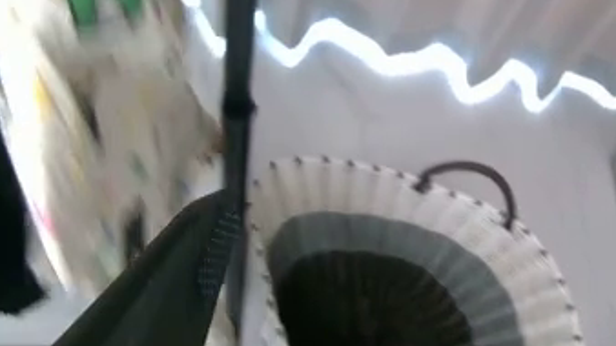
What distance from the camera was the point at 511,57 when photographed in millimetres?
1428

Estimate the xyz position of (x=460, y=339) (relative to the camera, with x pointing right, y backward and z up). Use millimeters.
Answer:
(277, -1030, -304)

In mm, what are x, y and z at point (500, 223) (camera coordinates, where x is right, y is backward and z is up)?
(270, -795, -70)

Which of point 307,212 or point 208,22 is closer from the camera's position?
point 307,212

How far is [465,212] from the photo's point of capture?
81.2 centimetres

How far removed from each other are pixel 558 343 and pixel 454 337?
29.0 cm

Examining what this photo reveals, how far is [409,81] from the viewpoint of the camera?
4.701 ft

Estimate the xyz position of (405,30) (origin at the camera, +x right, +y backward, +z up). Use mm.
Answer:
(234, -1397, 335)

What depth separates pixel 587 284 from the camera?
1.25 metres

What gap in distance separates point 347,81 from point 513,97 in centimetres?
42.7

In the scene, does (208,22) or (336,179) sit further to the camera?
(208,22)

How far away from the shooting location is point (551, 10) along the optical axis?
1.28m

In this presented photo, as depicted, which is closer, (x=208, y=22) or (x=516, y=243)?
(x=516, y=243)

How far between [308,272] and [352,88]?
0.51m

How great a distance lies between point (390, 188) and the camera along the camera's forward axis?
0.83 m

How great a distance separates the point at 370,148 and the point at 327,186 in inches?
20.20

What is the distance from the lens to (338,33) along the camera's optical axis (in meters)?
1.44

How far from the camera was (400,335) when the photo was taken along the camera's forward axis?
1.12 metres

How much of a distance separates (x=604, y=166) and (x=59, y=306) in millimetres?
1243

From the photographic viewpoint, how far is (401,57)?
145.2 centimetres

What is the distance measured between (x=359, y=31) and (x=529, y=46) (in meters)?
0.41
